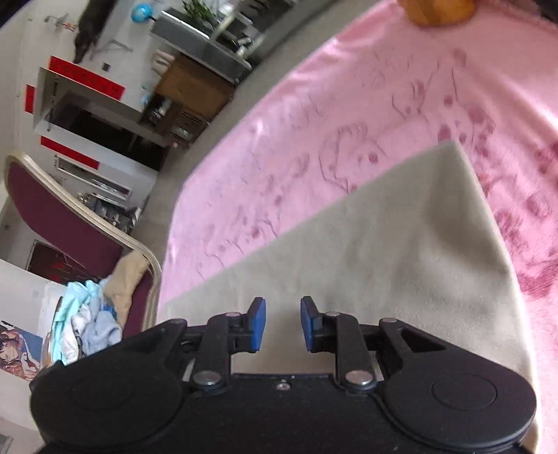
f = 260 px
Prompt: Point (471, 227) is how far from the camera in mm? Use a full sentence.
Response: The distance between the lens and point (471, 227) is 109 millimeters.

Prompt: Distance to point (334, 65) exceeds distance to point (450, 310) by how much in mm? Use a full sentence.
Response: The extra depth of point (334, 65) over point (450, 310) is 144 millimeters.

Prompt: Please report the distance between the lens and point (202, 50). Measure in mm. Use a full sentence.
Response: The z-distance from the camera to point (202, 50) is 1586 millimeters.

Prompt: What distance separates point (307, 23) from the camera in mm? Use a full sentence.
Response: The estimated depth of point (307, 23) from the camera is 1472 millimeters.

